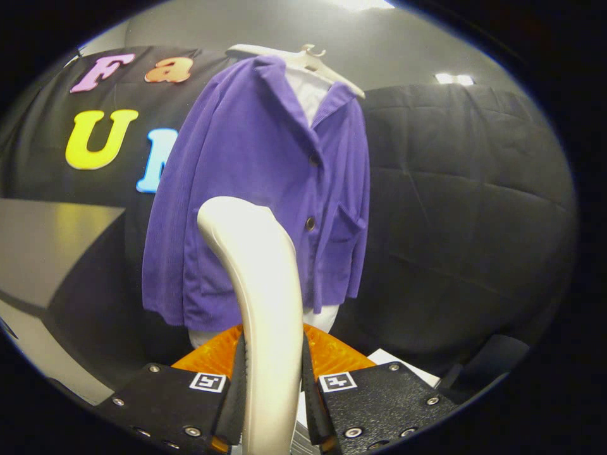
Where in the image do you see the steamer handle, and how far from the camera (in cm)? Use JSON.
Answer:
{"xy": [258, 277], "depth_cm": 10.8}

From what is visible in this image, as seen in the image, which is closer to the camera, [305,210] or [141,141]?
[305,210]

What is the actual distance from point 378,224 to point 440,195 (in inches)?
12.04

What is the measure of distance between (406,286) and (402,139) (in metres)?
0.70

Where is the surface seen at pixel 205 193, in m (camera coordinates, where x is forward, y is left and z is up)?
(0.265, 0.136, 0.056)

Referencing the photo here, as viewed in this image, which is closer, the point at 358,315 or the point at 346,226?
the point at 346,226

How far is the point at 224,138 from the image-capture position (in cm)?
26.3

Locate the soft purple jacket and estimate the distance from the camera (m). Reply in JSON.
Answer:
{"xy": [254, 189], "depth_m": 0.302}

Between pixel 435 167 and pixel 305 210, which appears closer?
pixel 305 210

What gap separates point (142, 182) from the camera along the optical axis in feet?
1.88

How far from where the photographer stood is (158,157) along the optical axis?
1.960 ft

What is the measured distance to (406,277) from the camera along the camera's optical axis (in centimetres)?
72.5

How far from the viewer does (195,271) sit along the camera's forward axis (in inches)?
10.46

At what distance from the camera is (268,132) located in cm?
29.6

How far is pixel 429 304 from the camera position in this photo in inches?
24.92

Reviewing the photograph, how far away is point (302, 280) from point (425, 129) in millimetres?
853

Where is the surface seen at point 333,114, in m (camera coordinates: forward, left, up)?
(0.346, -0.067, 0.253)

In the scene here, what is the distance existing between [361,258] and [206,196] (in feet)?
1.17

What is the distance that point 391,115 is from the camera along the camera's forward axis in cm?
79.5
